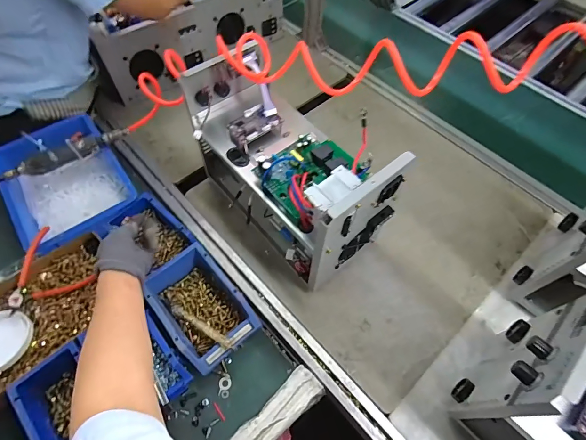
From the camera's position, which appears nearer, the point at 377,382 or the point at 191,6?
the point at 377,382

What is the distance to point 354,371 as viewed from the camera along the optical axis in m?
0.606

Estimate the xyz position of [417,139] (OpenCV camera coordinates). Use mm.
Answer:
(310, -199, 858)

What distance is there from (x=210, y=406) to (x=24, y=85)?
758mm

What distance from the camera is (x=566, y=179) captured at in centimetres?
83.1

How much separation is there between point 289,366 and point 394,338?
202 mm

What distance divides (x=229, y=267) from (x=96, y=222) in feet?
0.847

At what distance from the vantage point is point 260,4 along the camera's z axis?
958 mm

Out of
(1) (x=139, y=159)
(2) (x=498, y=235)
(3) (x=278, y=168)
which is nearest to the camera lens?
(3) (x=278, y=168)

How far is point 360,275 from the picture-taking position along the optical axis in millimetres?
683

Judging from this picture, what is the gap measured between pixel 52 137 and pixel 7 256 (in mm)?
271

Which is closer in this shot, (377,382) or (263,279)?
(377,382)

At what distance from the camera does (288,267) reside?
69.1 cm

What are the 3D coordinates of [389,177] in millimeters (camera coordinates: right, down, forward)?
(133, -59, 476)

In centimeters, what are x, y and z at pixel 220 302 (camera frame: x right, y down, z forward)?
(-13.0, 14.8, 61.6)

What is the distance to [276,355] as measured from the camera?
0.588 meters

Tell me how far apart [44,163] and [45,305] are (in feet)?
0.945

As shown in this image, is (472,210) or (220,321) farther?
(472,210)

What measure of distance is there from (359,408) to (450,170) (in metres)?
0.568

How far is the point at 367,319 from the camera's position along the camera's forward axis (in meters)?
0.648

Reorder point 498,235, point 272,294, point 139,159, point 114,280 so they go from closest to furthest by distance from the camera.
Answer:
point 114,280 < point 272,294 < point 498,235 < point 139,159

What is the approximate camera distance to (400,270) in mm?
684

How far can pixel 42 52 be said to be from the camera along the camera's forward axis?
0.701m
